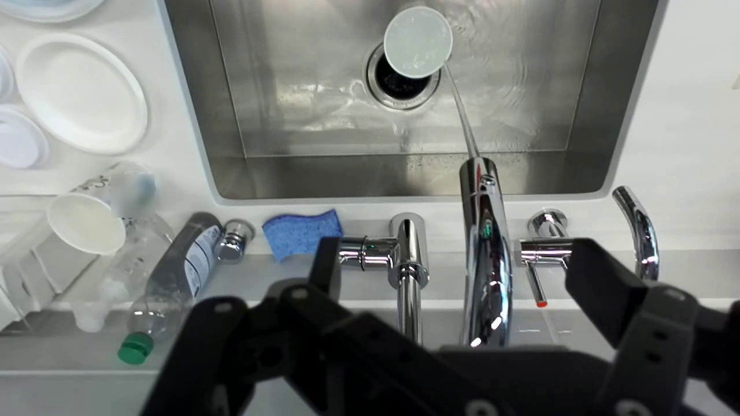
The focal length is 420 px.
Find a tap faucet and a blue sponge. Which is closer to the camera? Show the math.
Tap faucet: pixel (487, 309), depth ≈ 24.9 cm
Blue sponge: pixel (293, 231), depth ≈ 61.7 cm
Comparison: 24.9 < 61.7
Closer: tap faucet
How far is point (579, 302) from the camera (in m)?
0.151
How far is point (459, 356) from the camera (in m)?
0.094
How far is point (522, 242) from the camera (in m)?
0.564
